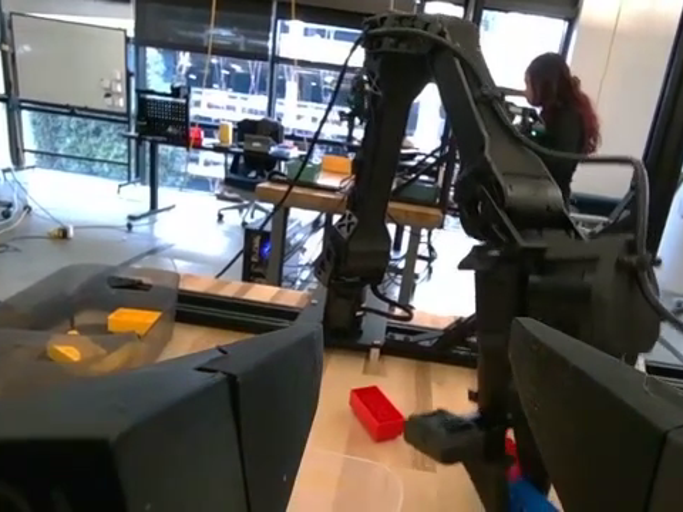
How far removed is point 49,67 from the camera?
4472mm

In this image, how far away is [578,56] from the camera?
346.2 centimetres

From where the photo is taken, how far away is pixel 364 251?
0.59 m

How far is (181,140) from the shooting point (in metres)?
3.96

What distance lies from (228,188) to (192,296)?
10.306 ft

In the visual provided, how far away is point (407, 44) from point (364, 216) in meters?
0.21

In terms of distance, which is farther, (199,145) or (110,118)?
(110,118)

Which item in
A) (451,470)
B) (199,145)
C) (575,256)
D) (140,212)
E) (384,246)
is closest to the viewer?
(575,256)

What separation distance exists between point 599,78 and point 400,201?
2.50 metres

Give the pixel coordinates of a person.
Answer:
(561, 105)

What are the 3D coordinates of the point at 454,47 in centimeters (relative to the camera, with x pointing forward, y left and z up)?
(40.6, -10.2, 18.7)

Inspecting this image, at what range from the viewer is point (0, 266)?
295.2 cm

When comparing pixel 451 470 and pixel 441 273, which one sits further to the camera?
pixel 441 273

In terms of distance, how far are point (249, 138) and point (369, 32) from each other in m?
3.29

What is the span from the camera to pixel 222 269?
330.3 centimetres

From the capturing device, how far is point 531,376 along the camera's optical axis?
0.09m

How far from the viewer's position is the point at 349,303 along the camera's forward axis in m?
0.63

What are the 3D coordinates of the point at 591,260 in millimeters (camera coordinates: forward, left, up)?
(282, -159, -3)
